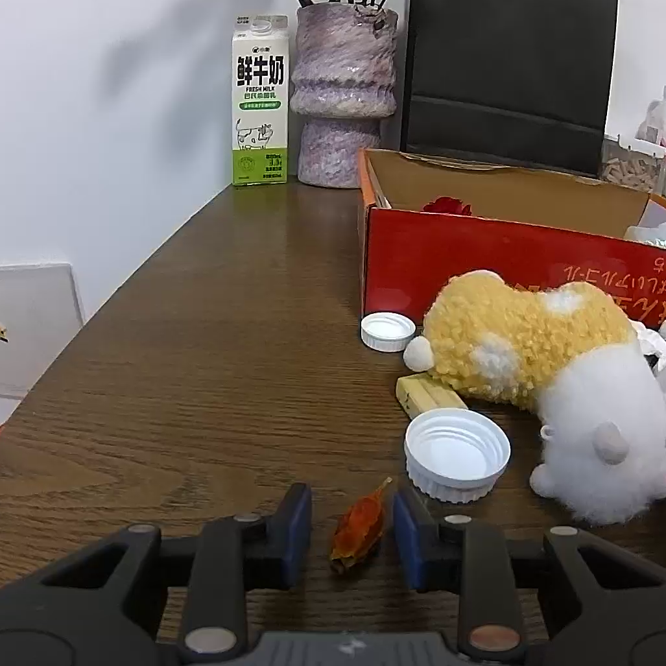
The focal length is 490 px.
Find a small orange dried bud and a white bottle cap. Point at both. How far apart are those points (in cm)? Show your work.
Small orange dried bud: pixel (360, 524), depth ≈ 15.6 cm
White bottle cap: pixel (457, 453), depth ≈ 17.8 cm
Difference in the image plane ≈ 4.2 cm
Depth difference = 17.8 - 15.6 = 2.2 cm
Distance = √(difference in the image plane² + depth difference²) = √(4.2² + 2.2²) = 4.7 cm
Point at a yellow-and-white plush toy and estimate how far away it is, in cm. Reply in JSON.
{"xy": [547, 374], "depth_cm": 19.5}
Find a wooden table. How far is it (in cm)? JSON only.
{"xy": [203, 361], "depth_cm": 25.0}
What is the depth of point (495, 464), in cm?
17.5
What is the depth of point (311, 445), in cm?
20.3
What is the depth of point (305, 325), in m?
0.285
